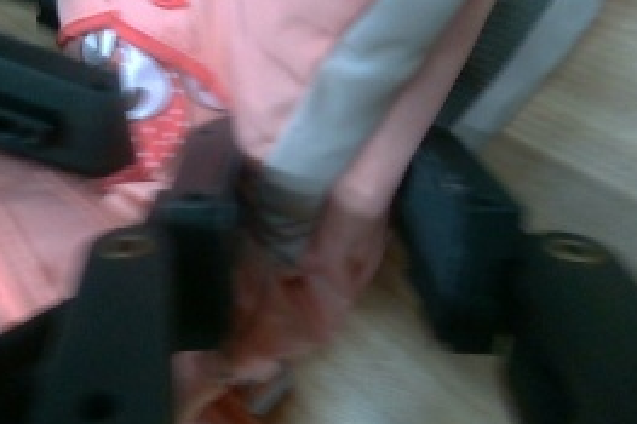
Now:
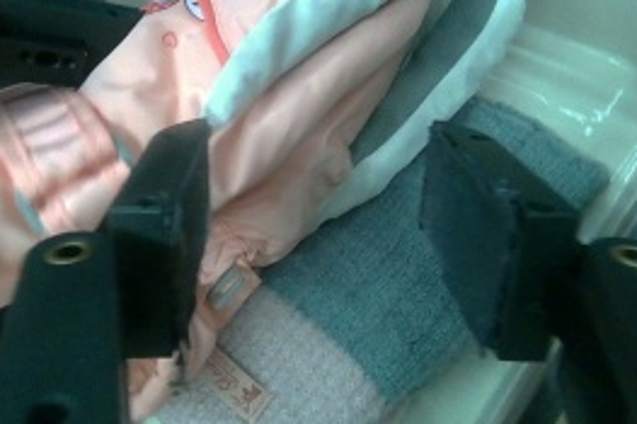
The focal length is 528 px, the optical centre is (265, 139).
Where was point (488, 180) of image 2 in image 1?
on the gripper
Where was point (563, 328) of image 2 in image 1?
on the gripper
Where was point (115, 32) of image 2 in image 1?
moved
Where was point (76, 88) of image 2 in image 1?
moved
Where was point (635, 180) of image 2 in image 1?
out of view
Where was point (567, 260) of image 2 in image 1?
on the gripper
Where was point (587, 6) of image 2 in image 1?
out of view
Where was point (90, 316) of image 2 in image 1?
on the gripper
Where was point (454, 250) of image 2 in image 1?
on the gripper
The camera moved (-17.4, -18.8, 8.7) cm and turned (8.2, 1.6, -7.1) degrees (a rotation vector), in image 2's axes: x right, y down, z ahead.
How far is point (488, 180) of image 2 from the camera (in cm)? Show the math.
Same point in image 1: it moves with the camera, so can't triangulate
Estimated depth ≈ 7.9 cm
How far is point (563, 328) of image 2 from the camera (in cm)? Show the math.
Same point in image 1: it moves with the camera, so can't triangulate
Estimated depth ≈ 7.0 cm
